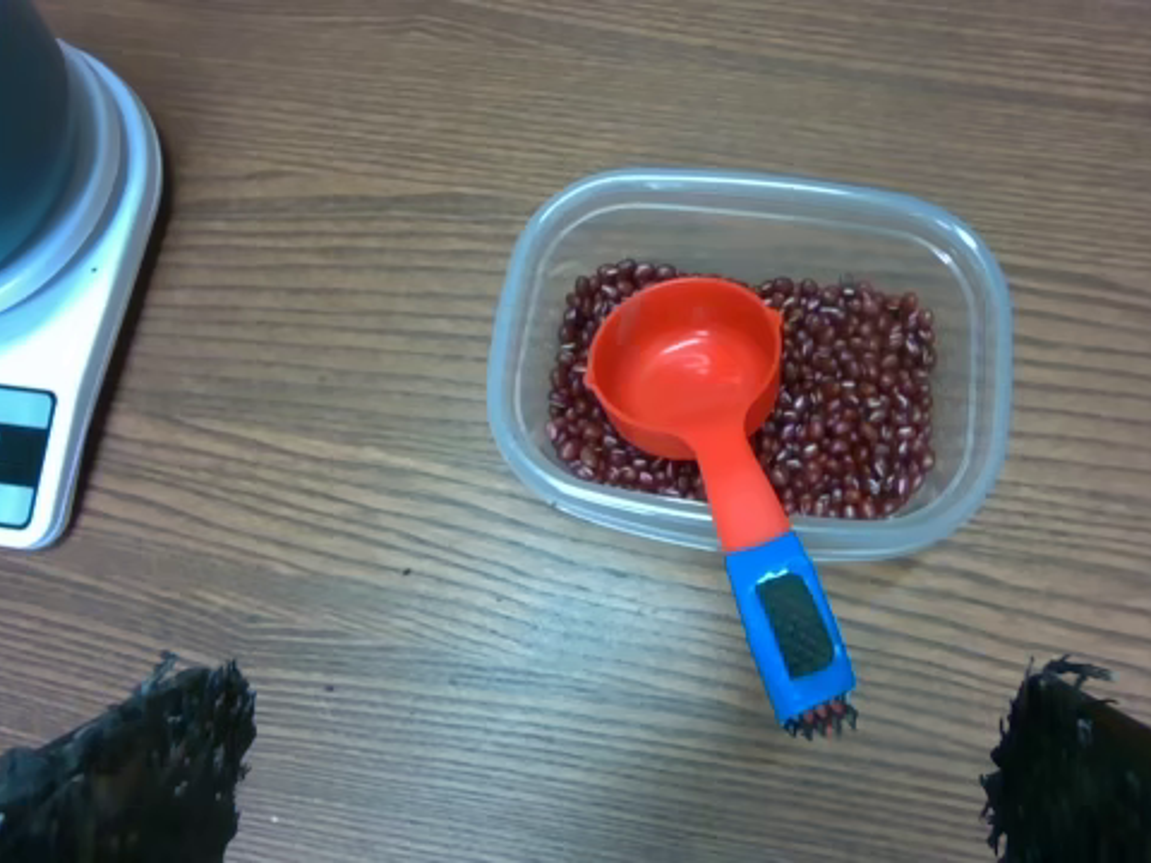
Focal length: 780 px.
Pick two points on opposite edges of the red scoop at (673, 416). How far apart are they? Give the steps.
True size ≈ 5.1 cm
Opposite edges: (609, 419), (767, 413)
Size in pixels = sqrt((767 - 609)^2 + (419 - 413)^2) = 158 px
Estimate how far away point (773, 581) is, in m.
0.209
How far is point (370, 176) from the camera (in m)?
0.351
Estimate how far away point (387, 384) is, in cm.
32.5
